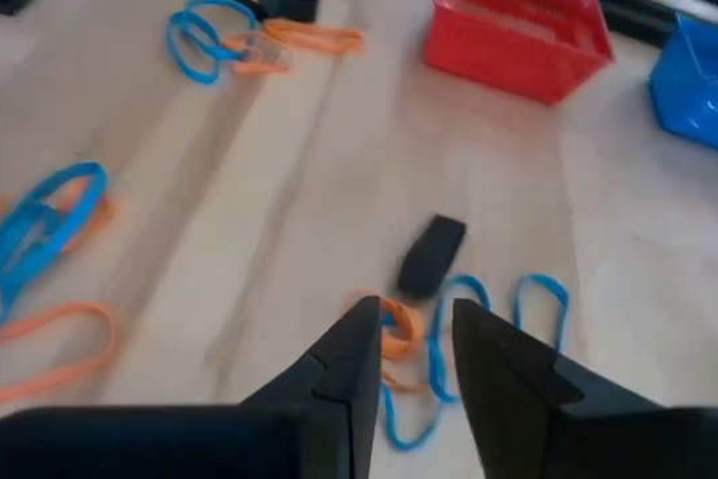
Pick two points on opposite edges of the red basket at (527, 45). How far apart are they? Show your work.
Real size ≈ 14.7 cm
Edges: (426, 51), (610, 51)
Size in the image = 610 - 426 = 184 px
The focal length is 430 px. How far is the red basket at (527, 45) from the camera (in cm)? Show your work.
Depth = focal length × real size / size in the image = 430 × 14.7 / 184 = 34.4 cm
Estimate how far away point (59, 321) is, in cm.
19.1
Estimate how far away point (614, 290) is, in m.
0.280
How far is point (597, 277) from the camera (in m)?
0.283
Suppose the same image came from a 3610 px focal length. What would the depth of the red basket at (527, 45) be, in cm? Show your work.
Depth = focal length × real size / size in the image = 3610 × 14.7 / 184 = 288.4 cm
